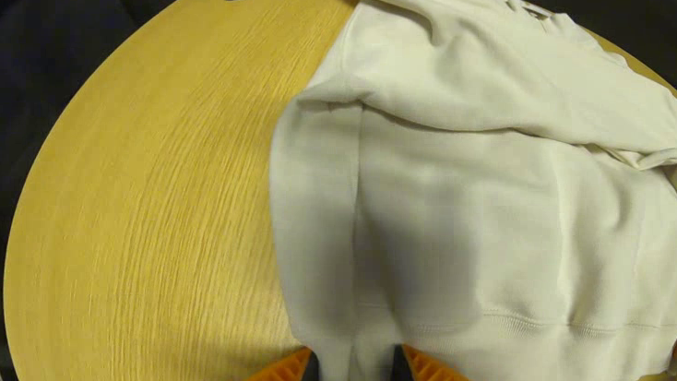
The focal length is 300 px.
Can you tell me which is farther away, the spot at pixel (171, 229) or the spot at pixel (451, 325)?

the spot at pixel (171, 229)

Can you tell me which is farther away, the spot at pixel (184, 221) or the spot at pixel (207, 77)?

the spot at pixel (207, 77)

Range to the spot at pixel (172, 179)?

0.154 m

